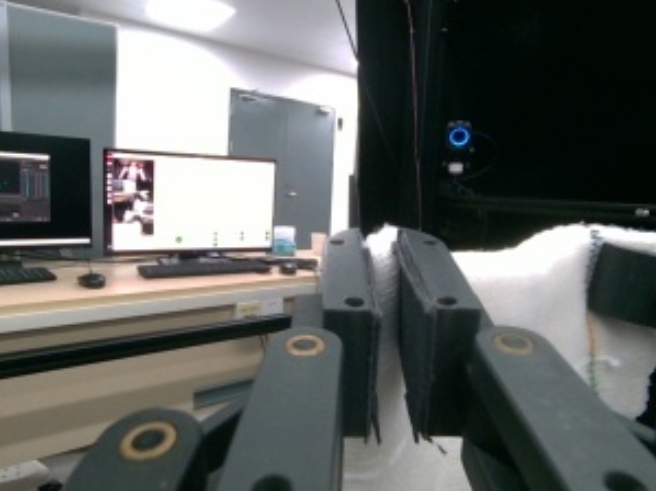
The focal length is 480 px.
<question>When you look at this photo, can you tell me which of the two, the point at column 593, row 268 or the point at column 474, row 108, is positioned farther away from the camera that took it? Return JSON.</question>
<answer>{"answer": "point at column 474, row 108"}</answer>
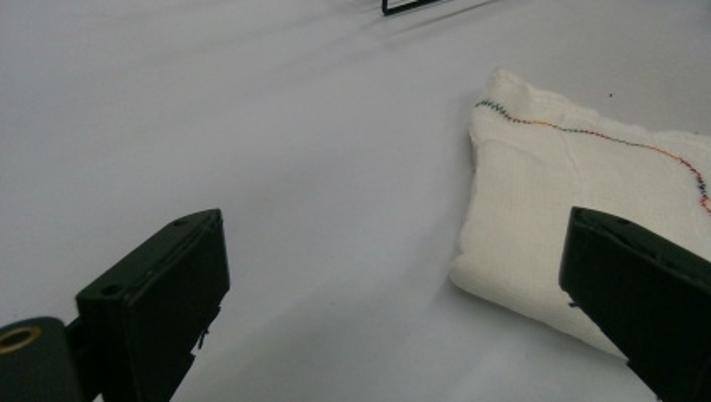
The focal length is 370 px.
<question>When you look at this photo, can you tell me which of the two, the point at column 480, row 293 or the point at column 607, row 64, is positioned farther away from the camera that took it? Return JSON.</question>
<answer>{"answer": "point at column 607, row 64"}</answer>
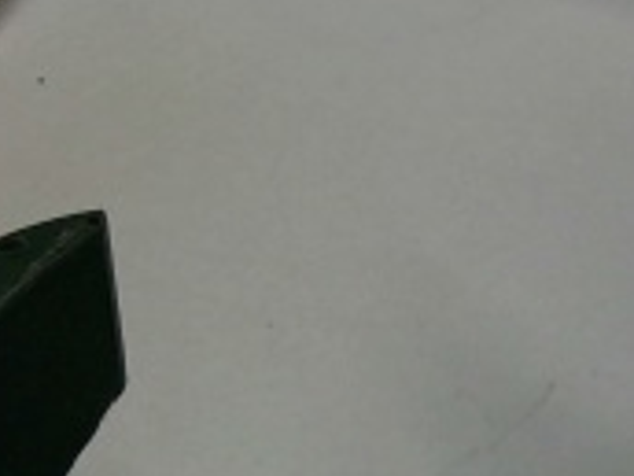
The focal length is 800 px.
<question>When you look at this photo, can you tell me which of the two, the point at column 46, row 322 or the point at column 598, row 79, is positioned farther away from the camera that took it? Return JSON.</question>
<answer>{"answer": "point at column 598, row 79"}</answer>
